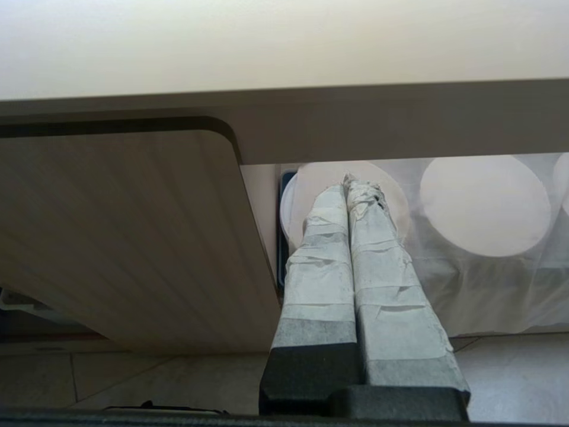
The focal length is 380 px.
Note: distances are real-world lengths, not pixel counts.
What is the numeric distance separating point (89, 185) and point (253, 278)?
0.931ft

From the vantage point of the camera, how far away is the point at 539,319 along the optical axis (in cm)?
77.1

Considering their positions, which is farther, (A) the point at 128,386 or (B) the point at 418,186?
(A) the point at 128,386

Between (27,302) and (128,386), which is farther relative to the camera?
(128,386)

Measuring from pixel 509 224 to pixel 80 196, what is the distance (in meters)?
0.675

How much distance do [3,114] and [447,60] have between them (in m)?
0.349

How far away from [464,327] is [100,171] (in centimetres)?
78.4

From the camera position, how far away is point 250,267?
56.8 centimetres

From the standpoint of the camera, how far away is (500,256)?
64.1 centimetres

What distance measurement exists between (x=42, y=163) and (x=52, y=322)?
81.8 cm

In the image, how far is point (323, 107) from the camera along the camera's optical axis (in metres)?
0.302

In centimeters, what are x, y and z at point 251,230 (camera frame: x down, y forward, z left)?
(2.2, 47.5, 3.9)

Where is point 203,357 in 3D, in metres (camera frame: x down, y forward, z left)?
(0.398, 1.072, 0.222)

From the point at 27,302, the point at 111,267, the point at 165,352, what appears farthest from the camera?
the point at 165,352

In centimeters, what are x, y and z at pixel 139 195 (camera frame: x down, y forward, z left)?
(-1.9, 40.5, 14.8)

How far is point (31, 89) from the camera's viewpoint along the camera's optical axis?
0.304 metres

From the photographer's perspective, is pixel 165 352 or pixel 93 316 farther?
pixel 165 352

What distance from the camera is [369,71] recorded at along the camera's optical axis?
0.287 meters

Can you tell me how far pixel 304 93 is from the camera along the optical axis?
290mm

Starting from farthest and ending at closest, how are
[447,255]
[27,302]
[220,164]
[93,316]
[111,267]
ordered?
[27,302] > [93,316] > [447,255] > [111,267] > [220,164]

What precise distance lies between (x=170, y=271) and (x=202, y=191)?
0.219 metres

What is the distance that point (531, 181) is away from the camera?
704 millimetres

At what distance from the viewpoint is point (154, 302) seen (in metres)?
0.690
